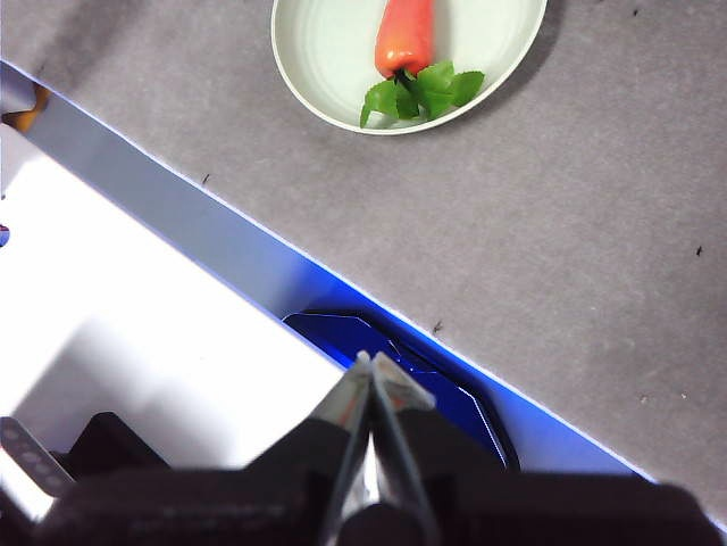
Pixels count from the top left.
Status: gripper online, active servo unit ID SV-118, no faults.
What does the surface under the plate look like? It is a flat, greyish surface with a few small dark specks.
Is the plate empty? No, it holds an orange-red item with green leaves.
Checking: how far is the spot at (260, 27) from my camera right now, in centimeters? 42.5 centimeters
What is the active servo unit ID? The active servo unit ID is SV-118.
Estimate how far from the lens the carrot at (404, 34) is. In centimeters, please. 34.6 centimeters
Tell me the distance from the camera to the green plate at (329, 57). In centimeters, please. 40.2 centimeters
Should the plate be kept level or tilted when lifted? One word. Level
